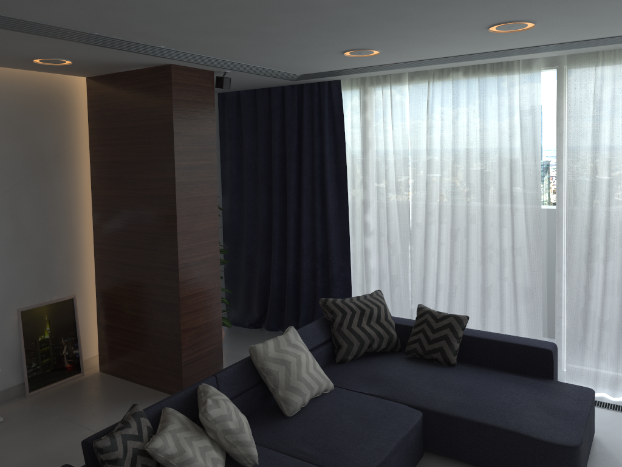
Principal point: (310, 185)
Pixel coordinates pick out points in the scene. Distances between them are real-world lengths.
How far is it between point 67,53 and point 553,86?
3.58m

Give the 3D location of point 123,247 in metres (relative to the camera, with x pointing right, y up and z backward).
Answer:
(-1.54, -0.51, -4.42)

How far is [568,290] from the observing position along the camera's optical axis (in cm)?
411

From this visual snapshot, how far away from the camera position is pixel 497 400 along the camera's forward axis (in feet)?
10.8

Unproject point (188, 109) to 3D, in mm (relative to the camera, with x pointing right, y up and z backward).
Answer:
(-944, 589, -4138)

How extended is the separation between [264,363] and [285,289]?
241cm

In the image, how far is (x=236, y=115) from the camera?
579cm

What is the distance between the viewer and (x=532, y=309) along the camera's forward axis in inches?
170

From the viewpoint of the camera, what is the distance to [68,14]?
2.58 m

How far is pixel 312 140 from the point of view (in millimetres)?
5294

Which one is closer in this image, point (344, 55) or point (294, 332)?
point (294, 332)

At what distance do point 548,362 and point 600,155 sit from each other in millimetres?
1530

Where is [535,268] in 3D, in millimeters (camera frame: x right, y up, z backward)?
(1791, -661, -4282)

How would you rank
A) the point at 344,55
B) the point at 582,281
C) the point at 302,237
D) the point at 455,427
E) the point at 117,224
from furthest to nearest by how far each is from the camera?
the point at 302,237 → the point at 117,224 → the point at 582,281 → the point at 344,55 → the point at 455,427

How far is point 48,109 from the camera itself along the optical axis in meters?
4.41

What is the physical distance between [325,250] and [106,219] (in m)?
2.07

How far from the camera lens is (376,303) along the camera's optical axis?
4217mm

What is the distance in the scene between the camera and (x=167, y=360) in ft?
13.8

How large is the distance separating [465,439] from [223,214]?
11.8 ft

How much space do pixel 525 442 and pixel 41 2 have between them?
10.8 feet

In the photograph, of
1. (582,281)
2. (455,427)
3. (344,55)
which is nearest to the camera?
(455,427)

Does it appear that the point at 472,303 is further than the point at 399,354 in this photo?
Yes
